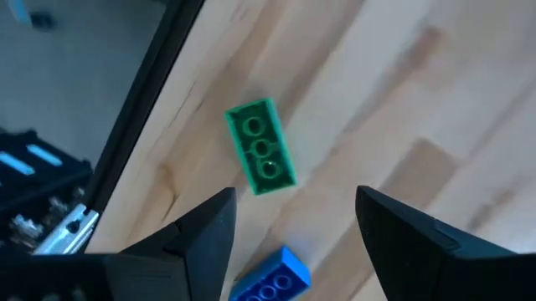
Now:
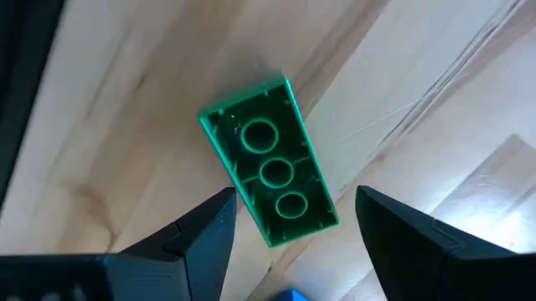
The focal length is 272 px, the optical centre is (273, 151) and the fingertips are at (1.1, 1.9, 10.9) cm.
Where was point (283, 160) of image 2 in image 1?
[264, 141]
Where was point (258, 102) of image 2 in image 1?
[254, 108]
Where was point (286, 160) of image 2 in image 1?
[265, 142]
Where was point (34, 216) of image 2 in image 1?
[134, 184]
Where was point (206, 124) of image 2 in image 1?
[228, 117]
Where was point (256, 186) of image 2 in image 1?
[250, 155]
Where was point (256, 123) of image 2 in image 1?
[252, 119]
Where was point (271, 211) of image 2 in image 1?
[257, 171]
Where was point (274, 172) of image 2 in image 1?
[259, 148]
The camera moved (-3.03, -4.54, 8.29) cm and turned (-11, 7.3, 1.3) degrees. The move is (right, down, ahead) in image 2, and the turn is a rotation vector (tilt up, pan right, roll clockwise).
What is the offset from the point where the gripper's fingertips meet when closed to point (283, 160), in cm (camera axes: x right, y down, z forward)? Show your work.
Match in image 1: (264, 141)
Lens distortion: small
With the camera's turn undone = (264, 141) rotated by (11, -7.3, -1.3) degrees = (227, 88)
Parallax in y = 88 - 160 = -72 px
Pixels from centre = 88 - 151 = -63 px
Depth = (focal length · move down - pixels from centre · move ahead) / parallax = (272 · (-4.54) - (-63) · 8.29) / (-72) = (-1234.88 - (-522.27)) / (-72) = -712.61 / (-72) = 9.9 cm
Right of the camera = (x - centre x) · depth / focal length = (283 - 273) · 9.9 / 272 = 0.4 cm
Down from the camera = (y - centre y) · depth / focal length = (160 - 151) · 9.9 / 272 = 0.3 cm
From the fingertips = (right, down, depth) - fingertips = (0.4, 0.3, 9.9) - (1.1, 1.9, 10.9) = (-0.7, -1.6, -1.0) cm
Is that point where the fingertips would close? no
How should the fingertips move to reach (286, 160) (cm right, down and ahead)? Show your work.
Match in image 1: (265, 142)
Lens distortion: small
With the camera's turn undone = (265, 142) rotated by (11, -7.3, -1.3) degrees = (228, 89)
Parallax in y = 89 - 160 = -71 px
Pixels from centre = 89 - 151 = -62 px
Depth = (focal length · move down - pixels from centre · move ahead) / parallax = (272 · (-4.54) - (-62) · 8.29) / (-71) = (-1234.88 - (-513.98)) / (-71) = -720.9 / (-71) = 10.2 cm
Right of the camera = (x - centre x) · depth / focal length = (286 - 273) · 10.2 / 272 = 0.5 cm
Down from the camera = (y - centre y) · depth / focal length = (160 - 151) · 10.2 / 272 = 0.3 cm
From the fingertips = (right, down, depth) - fingertips = (0.5, 0.3, 10.2) - (1.1, 1.9, 10.9) = (-0.6, -1.6, -0.7) cm
Is that point where the fingertips would close? maybe
